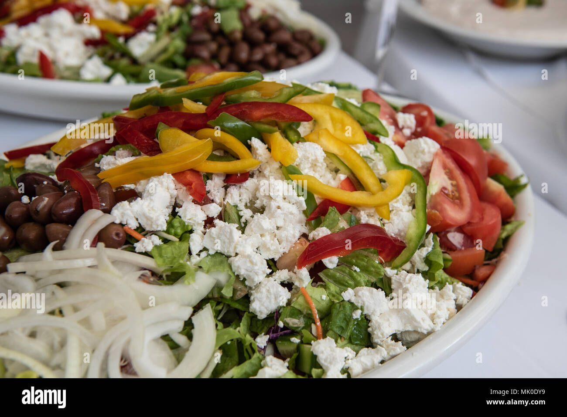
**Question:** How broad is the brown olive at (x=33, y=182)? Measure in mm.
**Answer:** about 15 millimeters

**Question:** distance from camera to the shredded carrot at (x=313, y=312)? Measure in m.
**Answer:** about 0.44 meters

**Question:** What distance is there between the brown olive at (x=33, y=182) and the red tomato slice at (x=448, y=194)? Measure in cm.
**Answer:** about 28 centimeters

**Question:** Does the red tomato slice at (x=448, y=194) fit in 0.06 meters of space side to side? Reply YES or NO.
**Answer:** YES

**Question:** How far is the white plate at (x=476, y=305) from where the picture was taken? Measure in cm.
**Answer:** about 45 centimeters

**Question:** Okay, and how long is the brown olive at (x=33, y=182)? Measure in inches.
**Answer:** about 1 inch

